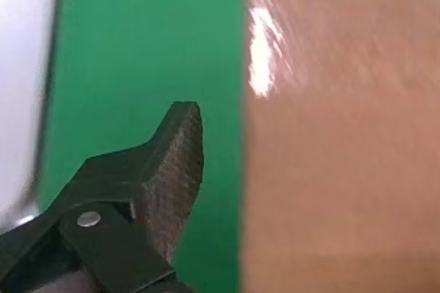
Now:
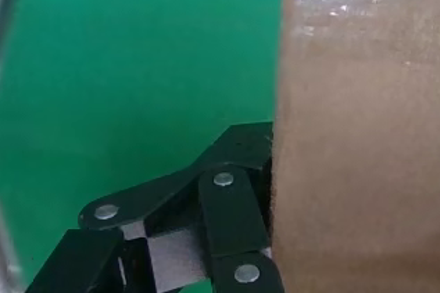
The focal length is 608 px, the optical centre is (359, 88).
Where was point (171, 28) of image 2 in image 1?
[216, 124]
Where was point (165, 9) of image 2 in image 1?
[207, 105]
